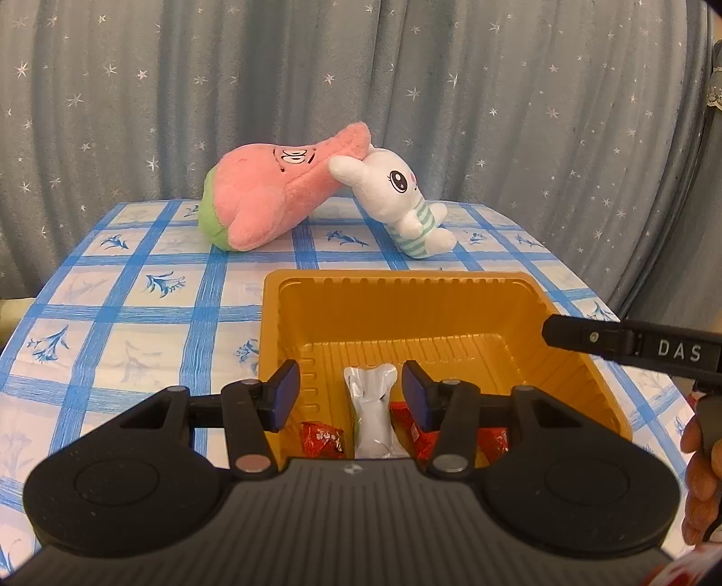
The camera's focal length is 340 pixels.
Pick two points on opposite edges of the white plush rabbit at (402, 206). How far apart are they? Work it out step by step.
True span ≈ 16.3 cm
Opposite edges: (359, 158), (445, 253)
Apparent span = sqrt((445 - 359)^2 + (253 - 158)^2) = 128 px
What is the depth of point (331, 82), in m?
0.49
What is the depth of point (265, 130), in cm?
62.4
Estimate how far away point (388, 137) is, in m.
0.62
